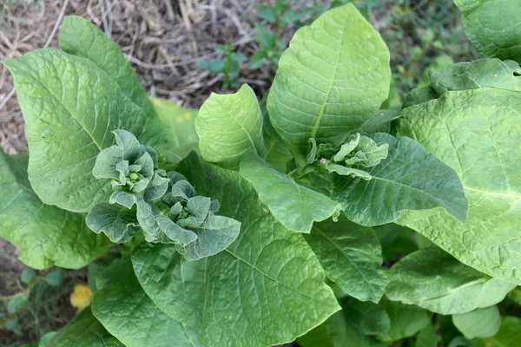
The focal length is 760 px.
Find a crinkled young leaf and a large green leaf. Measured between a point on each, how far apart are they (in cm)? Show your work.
Crinkled young leaf: at (401, 185), depth ≈ 77.1 cm
Large green leaf: at (69, 123), depth ≈ 81.3 cm
Difference in the image plane ≈ 35.4 cm
Depth difference = 81.3 − 77.1 = 4.2 cm
Total distance = √(difference in the image plane² + depth difference²) = √(35.4² + 4.2²) = 35.6 cm
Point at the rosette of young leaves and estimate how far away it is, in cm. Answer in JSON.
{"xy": [128, 189], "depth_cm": 78.8}
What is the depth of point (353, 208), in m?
0.795
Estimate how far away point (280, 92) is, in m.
0.795
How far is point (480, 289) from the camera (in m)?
0.943
